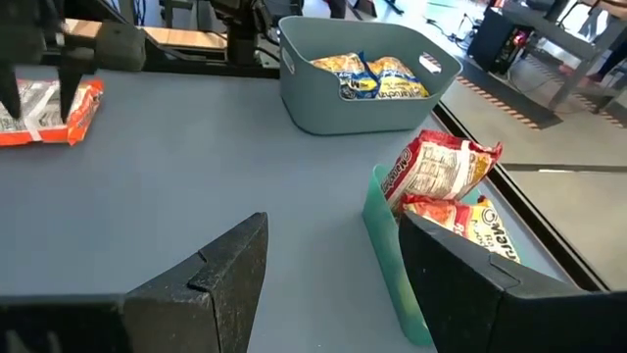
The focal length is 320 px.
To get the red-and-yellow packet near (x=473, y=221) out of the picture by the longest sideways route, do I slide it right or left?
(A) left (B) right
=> A
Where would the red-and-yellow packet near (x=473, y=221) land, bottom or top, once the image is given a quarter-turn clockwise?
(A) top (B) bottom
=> B
